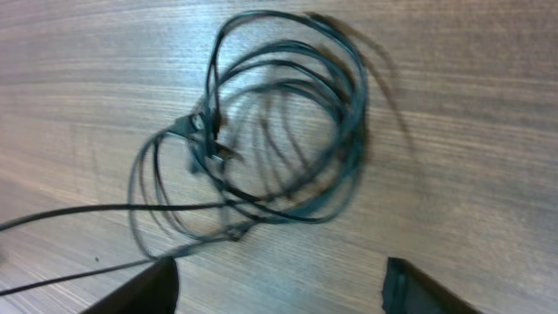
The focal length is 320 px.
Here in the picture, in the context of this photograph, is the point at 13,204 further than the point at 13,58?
Yes

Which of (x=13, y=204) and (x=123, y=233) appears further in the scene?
(x=13, y=204)

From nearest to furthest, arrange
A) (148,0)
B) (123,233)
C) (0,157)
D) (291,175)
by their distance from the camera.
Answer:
(291,175), (148,0), (123,233), (0,157)

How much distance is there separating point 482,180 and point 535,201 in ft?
0.09

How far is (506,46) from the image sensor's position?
16.5 centimetres

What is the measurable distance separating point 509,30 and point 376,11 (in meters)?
0.07

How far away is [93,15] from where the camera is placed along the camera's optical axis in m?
0.31

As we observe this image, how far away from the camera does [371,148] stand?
0.21m

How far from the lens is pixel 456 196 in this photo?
190 millimetres

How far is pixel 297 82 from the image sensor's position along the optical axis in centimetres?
22.5

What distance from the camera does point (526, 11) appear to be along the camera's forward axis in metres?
0.16

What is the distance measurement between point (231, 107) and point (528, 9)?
0.645ft

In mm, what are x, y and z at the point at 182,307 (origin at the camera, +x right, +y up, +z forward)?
(-101, -157, 330)

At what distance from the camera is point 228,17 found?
9.53 inches

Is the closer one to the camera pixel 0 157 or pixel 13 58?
pixel 13 58

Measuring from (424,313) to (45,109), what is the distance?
0.45 metres

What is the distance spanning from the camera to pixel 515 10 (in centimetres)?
16.1

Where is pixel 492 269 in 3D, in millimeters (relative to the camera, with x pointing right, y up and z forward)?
(130, -69, 188)

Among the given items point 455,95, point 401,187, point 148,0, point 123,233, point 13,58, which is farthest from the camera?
point 13,58

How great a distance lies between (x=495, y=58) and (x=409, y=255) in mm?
130

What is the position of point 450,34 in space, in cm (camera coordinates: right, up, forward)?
(9.8, 7.0, 17.6)

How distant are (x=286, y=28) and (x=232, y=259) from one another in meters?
0.20

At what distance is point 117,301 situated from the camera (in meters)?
0.07
